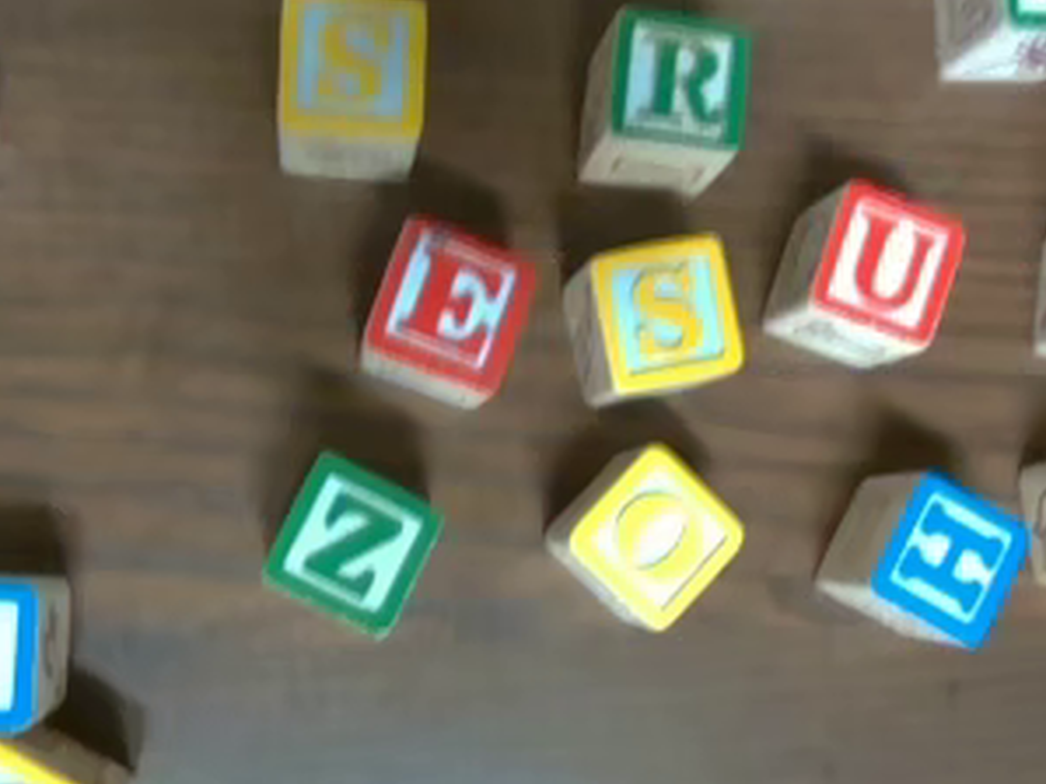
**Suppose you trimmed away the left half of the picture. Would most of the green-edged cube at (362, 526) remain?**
no

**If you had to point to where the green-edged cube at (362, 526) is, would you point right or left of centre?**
left

